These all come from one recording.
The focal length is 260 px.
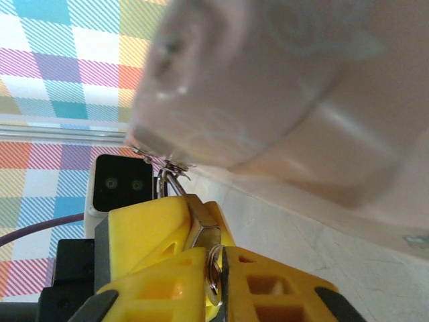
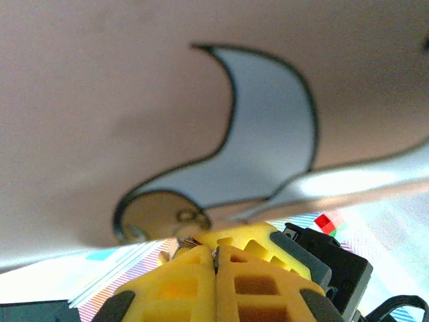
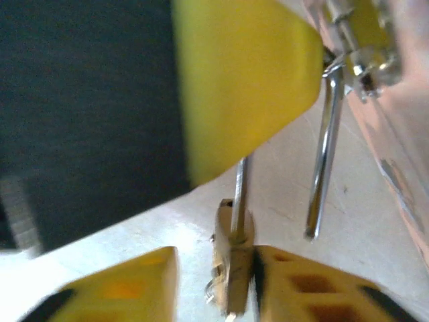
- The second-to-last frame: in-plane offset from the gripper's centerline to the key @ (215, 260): 0.0 cm left; 1.2 cm up
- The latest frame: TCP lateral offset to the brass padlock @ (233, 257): 0.5 cm right
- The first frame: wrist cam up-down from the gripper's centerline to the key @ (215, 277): 0.6 cm down
